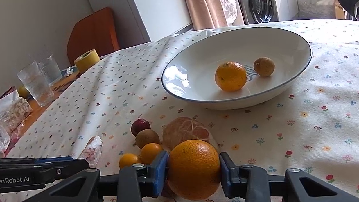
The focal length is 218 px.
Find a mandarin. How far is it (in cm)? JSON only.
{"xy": [230, 76], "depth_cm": 26.2}
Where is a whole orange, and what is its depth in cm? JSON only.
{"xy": [194, 169], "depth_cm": 11.8}
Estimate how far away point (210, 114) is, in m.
0.264
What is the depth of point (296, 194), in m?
0.068
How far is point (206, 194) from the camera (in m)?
0.120
